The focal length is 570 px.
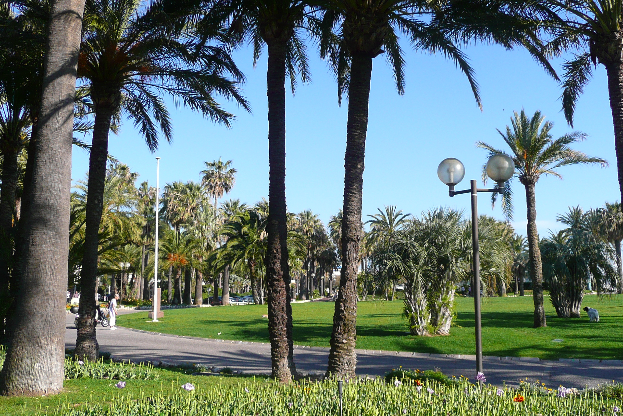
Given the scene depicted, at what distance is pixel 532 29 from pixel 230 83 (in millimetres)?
7093

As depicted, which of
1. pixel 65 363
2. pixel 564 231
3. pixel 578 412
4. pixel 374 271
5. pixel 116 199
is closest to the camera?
pixel 578 412

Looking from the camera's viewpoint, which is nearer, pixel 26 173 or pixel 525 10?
pixel 525 10

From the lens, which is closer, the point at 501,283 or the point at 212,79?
the point at 212,79

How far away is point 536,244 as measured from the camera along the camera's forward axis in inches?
848

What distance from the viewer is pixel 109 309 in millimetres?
28565

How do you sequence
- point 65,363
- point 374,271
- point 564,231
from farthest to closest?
point 564,231
point 374,271
point 65,363

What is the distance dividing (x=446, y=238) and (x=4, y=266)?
43.3 ft

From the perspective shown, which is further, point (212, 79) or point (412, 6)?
point (212, 79)

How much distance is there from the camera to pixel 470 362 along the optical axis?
594 inches

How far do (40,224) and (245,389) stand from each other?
419 cm

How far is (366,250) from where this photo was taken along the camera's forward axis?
125ft

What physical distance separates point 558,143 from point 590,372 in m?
11.4

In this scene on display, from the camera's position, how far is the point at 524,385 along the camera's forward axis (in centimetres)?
746

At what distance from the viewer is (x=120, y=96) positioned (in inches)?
555

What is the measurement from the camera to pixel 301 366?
15.0m

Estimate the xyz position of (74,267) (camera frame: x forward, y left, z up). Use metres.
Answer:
(15.83, 6.41, -1.61)

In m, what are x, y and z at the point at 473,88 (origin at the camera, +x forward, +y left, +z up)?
(12.90, -3.71, 2.72)

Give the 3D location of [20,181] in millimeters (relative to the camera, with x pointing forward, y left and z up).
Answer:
(25639, 12691, 1154)

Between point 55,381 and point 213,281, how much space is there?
49810 mm

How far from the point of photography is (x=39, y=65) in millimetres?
14747

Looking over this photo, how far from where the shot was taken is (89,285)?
12970 mm

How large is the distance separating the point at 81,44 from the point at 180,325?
1780 centimetres
